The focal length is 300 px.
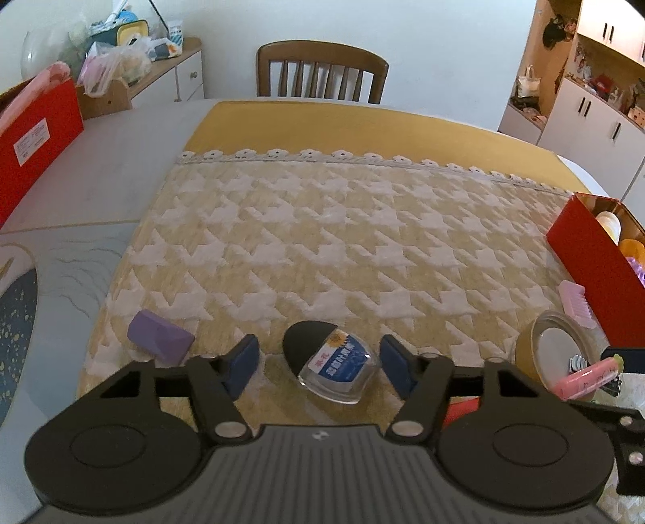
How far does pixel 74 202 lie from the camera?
240 millimetres

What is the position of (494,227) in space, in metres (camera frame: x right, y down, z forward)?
(0.173, -0.041, 0.262)

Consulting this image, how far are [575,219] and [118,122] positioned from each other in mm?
637

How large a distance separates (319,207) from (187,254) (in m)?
0.11

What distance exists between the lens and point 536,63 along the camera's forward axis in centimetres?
184.7

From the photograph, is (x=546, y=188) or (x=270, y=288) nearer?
(x=270, y=288)

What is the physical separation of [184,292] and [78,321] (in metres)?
0.09

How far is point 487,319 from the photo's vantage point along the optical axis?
0.629 feet

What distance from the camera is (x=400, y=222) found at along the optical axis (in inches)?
9.75

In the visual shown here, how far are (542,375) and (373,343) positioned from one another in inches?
4.51

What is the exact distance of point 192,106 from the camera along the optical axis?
1.304 feet

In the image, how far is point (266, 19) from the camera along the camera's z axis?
2.463 ft

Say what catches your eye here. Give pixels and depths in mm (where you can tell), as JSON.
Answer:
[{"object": "dining table", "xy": [323, 242], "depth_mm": 224}, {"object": "clear-capped black case", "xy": [331, 365]}]

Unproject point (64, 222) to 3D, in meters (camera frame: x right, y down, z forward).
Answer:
(-0.257, -0.046, 0.221)

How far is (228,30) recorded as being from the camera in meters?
0.76

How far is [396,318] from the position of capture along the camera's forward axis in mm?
187

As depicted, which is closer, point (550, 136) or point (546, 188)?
point (546, 188)

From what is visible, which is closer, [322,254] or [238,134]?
[322,254]
